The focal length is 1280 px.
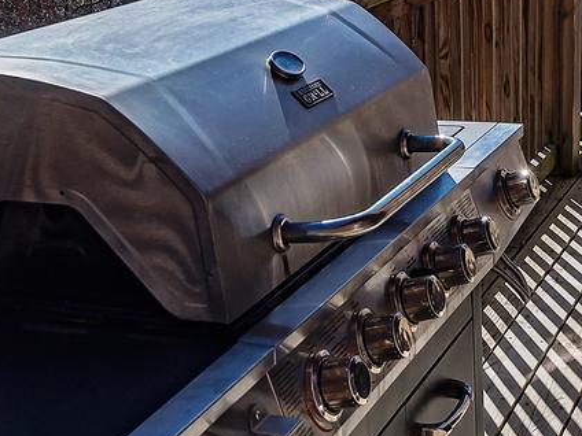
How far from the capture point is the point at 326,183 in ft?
5.16

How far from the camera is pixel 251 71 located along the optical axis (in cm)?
155

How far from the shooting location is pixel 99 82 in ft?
4.48

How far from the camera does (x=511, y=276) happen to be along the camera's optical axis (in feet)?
13.9

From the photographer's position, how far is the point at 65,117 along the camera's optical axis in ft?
4.40

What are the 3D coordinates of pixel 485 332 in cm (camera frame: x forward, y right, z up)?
(382, 58, -34)

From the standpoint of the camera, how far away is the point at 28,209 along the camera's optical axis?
57.1 inches

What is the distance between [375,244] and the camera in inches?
63.4

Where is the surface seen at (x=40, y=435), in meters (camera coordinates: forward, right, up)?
(1.20, -0.23, -0.20)

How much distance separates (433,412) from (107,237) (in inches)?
28.3

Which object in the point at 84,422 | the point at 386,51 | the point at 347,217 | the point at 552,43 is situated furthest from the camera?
the point at 552,43

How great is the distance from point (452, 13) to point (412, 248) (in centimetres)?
223

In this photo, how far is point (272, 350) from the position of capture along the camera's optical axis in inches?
51.8

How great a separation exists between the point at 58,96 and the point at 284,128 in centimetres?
29

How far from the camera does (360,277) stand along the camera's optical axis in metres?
1.52

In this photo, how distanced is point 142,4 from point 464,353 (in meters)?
0.75

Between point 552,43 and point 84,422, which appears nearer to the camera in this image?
point 84,422

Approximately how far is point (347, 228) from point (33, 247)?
0.36 meters

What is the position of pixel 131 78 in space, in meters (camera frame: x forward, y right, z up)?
(1.40, -0.17, 0.15)

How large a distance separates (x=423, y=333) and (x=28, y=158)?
60 cm

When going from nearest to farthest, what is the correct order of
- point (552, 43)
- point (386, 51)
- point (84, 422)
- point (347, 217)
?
point (84, 422)
point (347, 217)
point (386, 51)
point (552, 43)

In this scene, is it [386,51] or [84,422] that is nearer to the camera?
[84,422]

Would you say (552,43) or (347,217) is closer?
(347,217)
